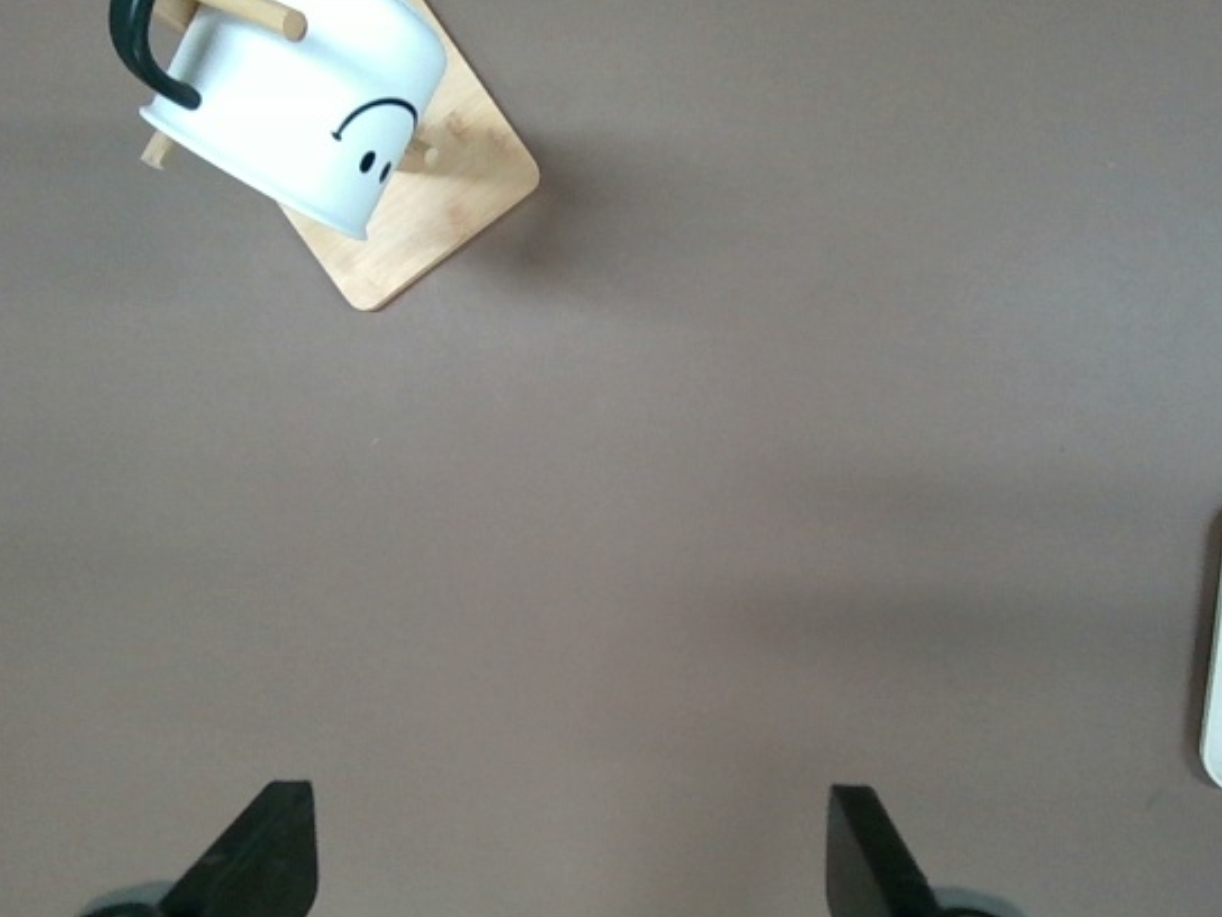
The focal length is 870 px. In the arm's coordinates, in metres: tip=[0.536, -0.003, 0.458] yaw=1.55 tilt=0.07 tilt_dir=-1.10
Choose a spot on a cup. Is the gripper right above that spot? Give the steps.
Cup: pixel (306, 88)
Going straight down, the gripper lands at: (651, 511)
Offset right in the image ≈ -0.107 m
Offset up in the image ≈ 0.192 m
Image right, in the arm's axes = (cos(yaw), sin(yaw)) = (cos(1.55), sin(1.55)) = (0.021, 1.000)
Image up, in the arm's axes = (-sin(yaw), cos(yaw)) = (-1.000, 0.021)
Move = offset right × image right + offset up × image up = -0.107 × (0.021, 1.000) + 0.192 × (-1.000, 0.021) = (-0.194, -0.103) m
Target = tip + move = (0.536, -0.003) + (-0.194, -0.103) = (0.342, -0.106) m
Length of the move = √((-0.194)² + (-0.103)²) = 0.220 m
Lined up (within 0.02 m)? 0.220 ≥ 0.02, so no
